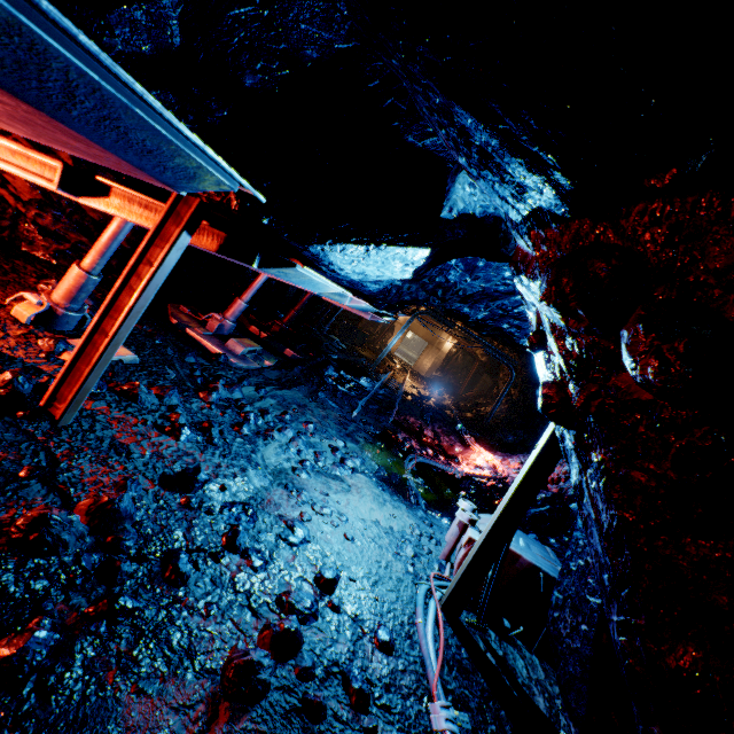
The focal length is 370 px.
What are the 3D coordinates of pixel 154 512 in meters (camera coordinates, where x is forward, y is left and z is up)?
(2.72, 1.57, -1.07)

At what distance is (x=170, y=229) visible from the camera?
254 centimetres

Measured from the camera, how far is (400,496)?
19.5 feet

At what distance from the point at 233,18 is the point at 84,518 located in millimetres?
2871

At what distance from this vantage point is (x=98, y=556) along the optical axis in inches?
88.5

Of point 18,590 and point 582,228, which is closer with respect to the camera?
point 582,228

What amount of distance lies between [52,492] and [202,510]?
101cm

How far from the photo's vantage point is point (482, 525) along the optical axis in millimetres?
4879

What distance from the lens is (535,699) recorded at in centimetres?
340

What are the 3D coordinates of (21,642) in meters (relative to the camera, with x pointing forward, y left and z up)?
(1.63, 1.53, -1.22)

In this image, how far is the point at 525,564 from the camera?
414 cm

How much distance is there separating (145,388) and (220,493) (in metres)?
1.38

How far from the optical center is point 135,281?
261 cm

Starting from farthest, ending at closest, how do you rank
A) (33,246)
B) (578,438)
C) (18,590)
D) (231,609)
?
(33,246) > (231,609) > (18,590) > (578,438)

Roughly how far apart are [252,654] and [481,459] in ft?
27.6

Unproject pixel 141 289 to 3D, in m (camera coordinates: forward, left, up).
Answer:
(2.58, 1.59, 0.55)

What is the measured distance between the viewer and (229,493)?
3.45m

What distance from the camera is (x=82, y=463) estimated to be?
266 cm

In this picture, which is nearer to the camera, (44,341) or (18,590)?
(18,590)

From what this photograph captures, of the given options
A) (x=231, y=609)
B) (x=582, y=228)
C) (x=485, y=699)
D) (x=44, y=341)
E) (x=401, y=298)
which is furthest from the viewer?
(x=401, y=298)

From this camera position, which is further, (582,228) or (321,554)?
(321,554)

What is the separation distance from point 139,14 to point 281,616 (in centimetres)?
348

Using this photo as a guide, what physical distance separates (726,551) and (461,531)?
12.1 ft
